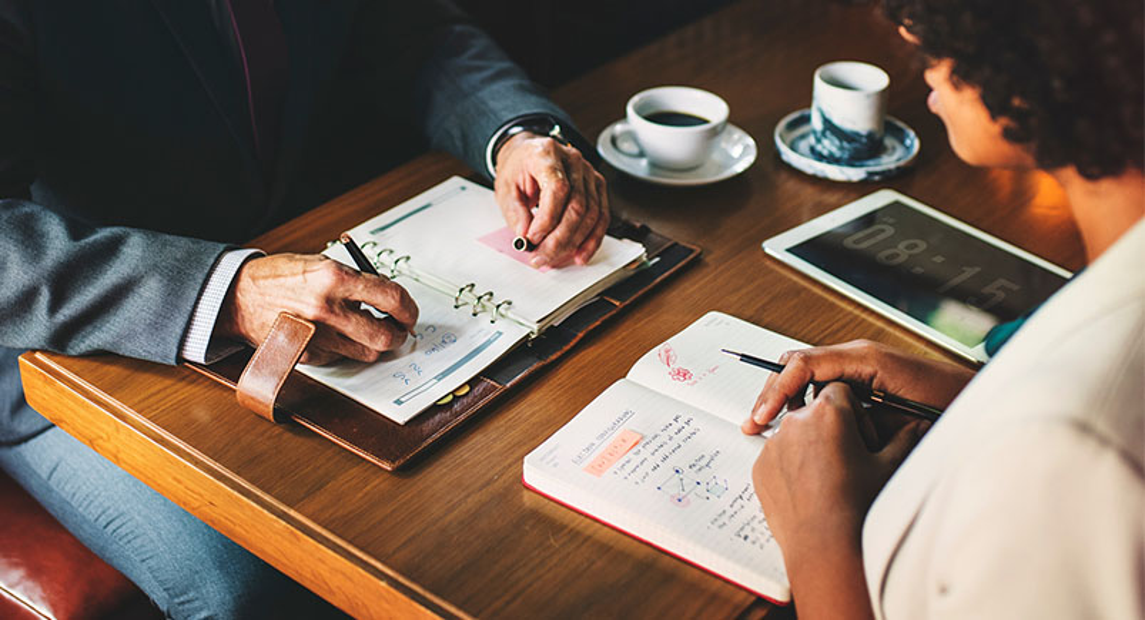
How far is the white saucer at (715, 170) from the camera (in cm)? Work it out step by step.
Endpoints: (596, 150), (758, 156)
Real span ~ 25.8 cm
Span in pixels = sqrt((758 - 596)**2 + (156 - 150)**2) = 162 px
Focal length ~ 880 px
Depth = focal length * real span / span in pixels = 880 * 25.8 / 162 = 140.1 cm
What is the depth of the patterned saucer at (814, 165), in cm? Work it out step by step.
Endpoints: (773, 141), (919, 154)
Real span ~ 24.1 cm
Span in pixels = sqrt((919 - 773)**2 + (154 - 141)**2) = 147 px
Depth = focal length * real span / span in pixels = 880 * 24.1 / 147 = 144.3 cm
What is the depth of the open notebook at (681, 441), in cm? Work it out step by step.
Endpoints: (523, 467), (790, 591)
Real span ~ 29.1 cm
Span in pixels = sqrt((790 - 523)**2 + (591 - 467)**2) = 294 px
Depth = focal length * real span / span in pixels = 880 * 29.1 / 294 = 87.1 cm
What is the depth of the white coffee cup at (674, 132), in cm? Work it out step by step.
Endpoints: (625, 119), (728, 119)
Real span ~ 16.2 cm
Span in pixels = 728 - 625 = 103 px
Depth = focal length * real span / span in pixels = 880 * 16.2 / 103 = 138.4 cm
